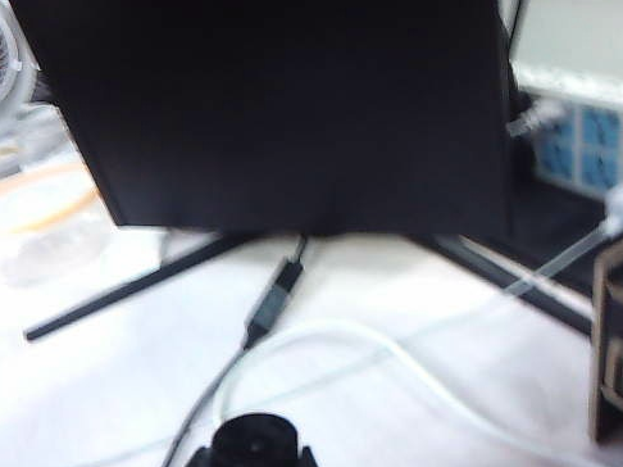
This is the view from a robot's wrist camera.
1. what's the real distance the surface at 603,314 to the marker located at 255,452
about 0.220 metres
2. Which is nearer to the camera, would you say: the surface at 219,49 or the marker located at 255,452?
the marker located at 255,452
3. What's the z-distance of the surface at 494,246 from the camera?
about 0.471 metres
4. Does the camera see the surface at 9,48 from a shorter distance than the surface at 451,415?
no
